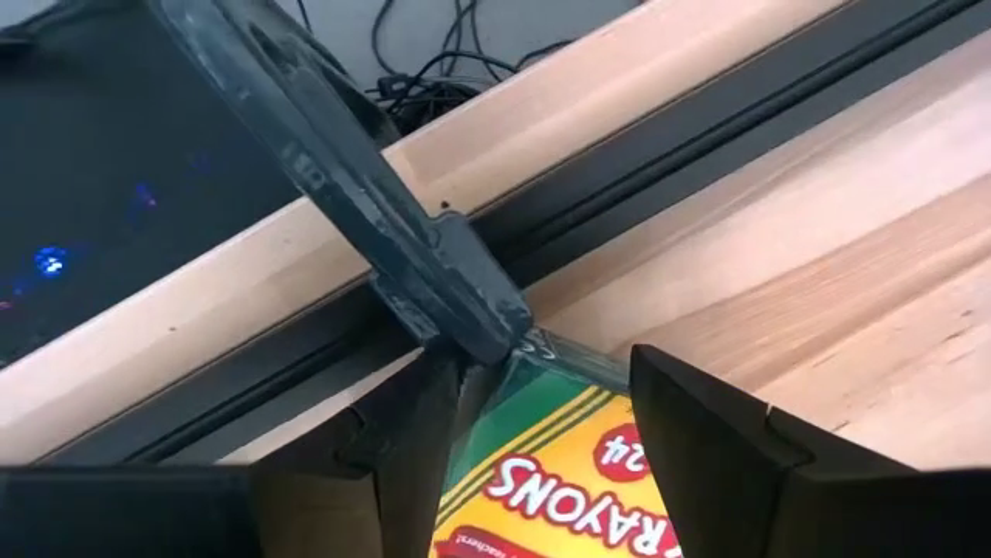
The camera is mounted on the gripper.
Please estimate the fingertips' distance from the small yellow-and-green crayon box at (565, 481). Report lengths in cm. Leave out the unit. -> 3.5
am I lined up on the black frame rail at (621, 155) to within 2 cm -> No.
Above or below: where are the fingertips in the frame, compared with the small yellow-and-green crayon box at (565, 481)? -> Above.
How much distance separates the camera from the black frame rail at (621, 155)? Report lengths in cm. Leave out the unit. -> 11.1
